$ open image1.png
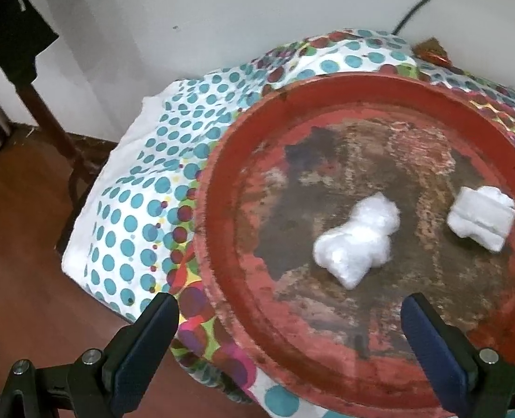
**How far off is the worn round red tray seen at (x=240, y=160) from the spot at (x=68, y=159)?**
0.896m

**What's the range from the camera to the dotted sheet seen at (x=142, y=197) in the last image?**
0.396m

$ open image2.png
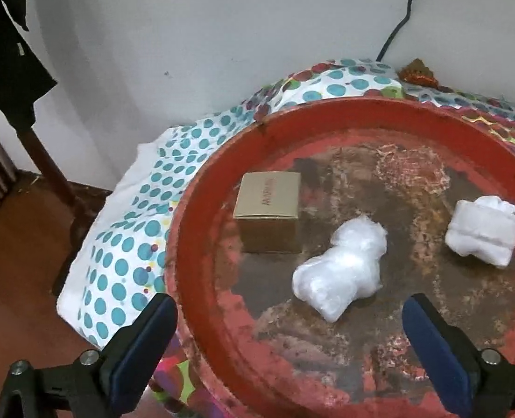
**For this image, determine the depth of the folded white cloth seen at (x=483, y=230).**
0.154m

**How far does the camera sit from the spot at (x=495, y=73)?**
0.300m

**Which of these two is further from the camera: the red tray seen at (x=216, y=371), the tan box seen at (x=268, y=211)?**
The tan box

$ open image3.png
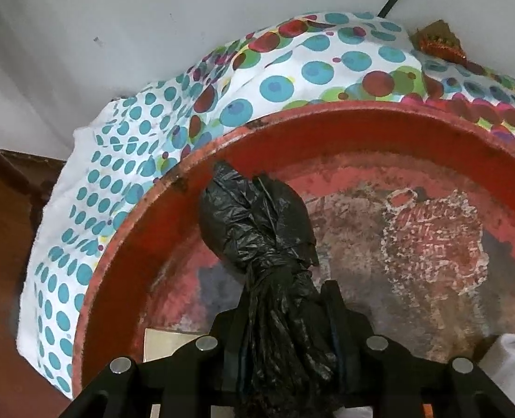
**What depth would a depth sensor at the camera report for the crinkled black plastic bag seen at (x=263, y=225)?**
0.123m

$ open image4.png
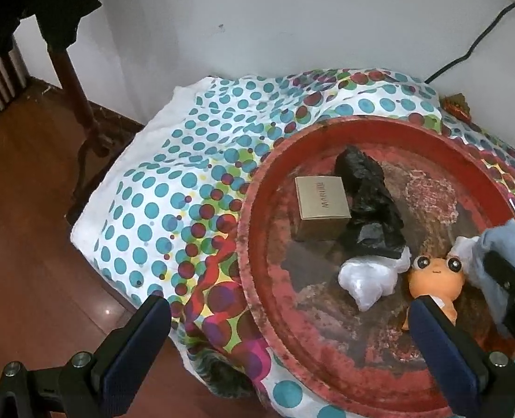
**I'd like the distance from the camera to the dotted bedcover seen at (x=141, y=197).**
0.423m

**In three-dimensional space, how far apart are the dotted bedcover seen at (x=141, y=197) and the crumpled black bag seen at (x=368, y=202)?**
0.333m

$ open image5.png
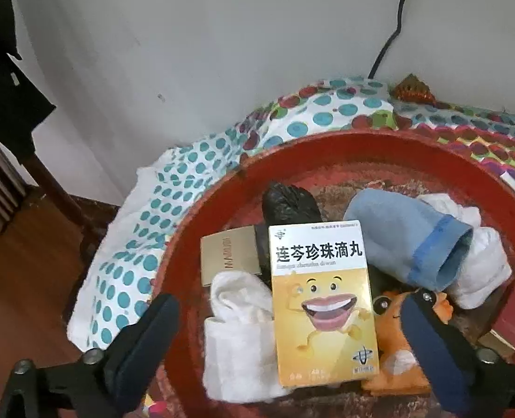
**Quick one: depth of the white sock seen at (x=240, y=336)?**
0.150m

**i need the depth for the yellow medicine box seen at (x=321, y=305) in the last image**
0.134m

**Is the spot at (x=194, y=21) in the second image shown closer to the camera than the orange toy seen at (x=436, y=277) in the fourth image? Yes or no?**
No

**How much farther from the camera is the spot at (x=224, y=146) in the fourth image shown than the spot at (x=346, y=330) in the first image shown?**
0.315m

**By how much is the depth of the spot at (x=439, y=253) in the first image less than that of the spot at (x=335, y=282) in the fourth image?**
0.046m

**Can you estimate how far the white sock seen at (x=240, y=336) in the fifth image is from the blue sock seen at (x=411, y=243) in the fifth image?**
0.118m

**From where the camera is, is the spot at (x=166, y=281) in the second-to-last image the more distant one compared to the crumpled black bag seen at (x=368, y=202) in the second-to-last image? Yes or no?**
Yes

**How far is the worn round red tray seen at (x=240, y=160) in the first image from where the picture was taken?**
0.267m

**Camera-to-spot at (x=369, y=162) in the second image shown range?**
0.267m

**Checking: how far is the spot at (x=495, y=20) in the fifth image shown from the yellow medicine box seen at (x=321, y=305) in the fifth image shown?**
0.419m

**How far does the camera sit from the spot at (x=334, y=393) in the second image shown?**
0.143m

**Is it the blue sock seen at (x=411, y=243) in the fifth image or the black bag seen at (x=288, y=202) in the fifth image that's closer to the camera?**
The blue sock

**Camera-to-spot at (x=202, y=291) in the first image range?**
0.214m

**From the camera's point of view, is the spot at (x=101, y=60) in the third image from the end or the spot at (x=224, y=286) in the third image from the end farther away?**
The spot at (x=101, y=60) in the third image from the end

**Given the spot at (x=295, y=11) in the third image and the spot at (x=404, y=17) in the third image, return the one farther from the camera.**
The spot at (x=295, y=11) in the third image

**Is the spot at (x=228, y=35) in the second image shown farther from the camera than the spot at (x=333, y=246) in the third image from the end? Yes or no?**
Yes

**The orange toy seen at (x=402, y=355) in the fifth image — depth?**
0.134m

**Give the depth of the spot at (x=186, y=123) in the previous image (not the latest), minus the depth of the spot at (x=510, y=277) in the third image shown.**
0.448m

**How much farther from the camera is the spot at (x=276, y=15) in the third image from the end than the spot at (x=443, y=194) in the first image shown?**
0.051m

